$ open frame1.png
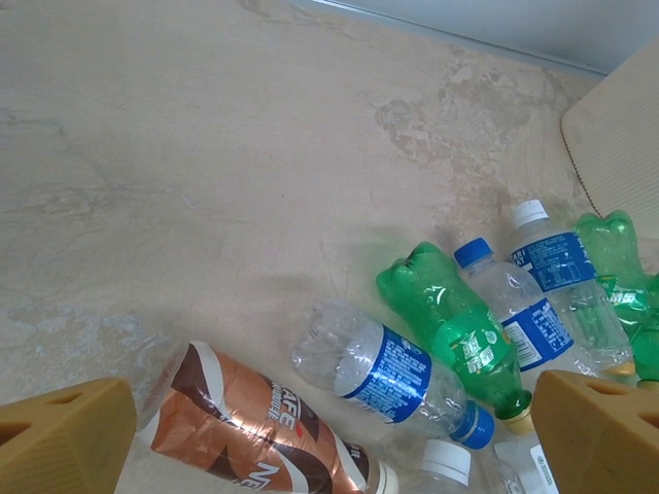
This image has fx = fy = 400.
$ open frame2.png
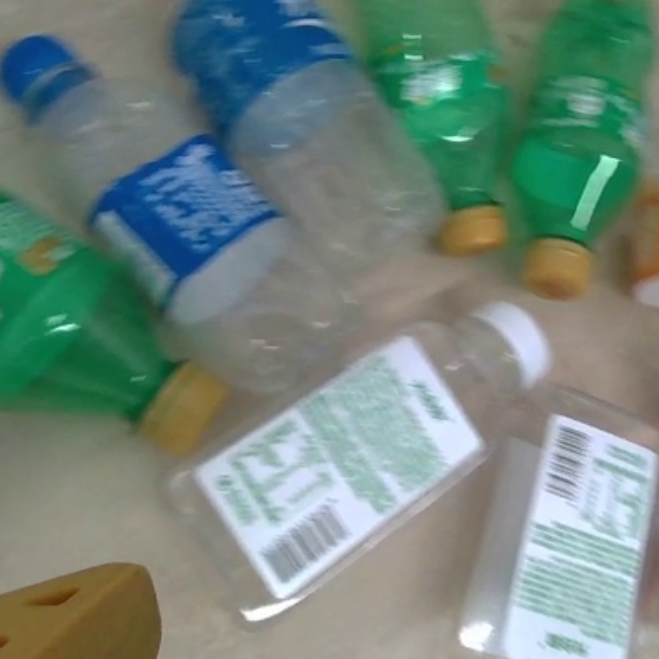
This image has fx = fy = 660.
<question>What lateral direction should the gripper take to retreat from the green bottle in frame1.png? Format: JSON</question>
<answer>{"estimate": "left"}</answer>
